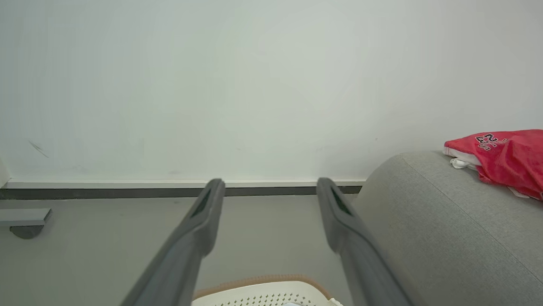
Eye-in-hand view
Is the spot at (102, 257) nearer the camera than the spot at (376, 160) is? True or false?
True.

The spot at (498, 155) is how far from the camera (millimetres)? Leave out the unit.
465

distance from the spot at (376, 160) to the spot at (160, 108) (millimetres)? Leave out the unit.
779

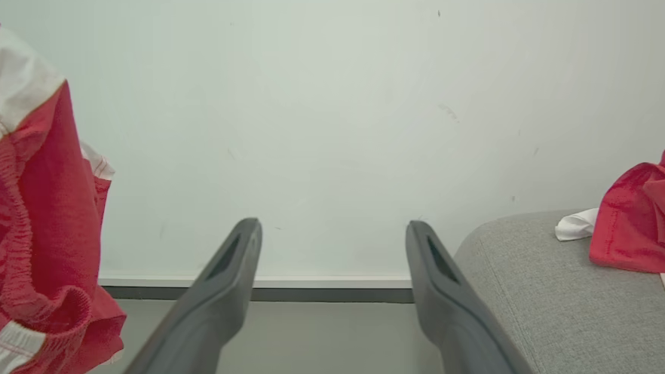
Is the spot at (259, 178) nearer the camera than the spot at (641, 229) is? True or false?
False.

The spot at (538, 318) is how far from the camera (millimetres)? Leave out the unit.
315

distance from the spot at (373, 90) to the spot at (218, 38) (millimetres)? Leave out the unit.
297

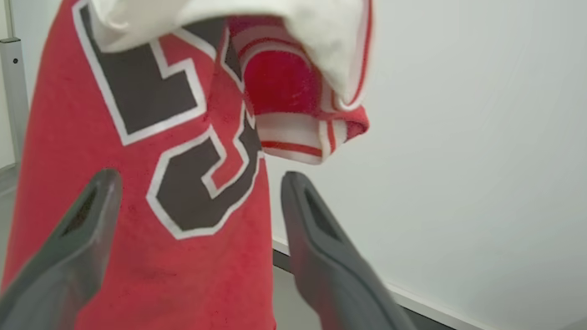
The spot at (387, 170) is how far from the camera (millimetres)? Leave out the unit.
714

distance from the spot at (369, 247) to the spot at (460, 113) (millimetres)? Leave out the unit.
284

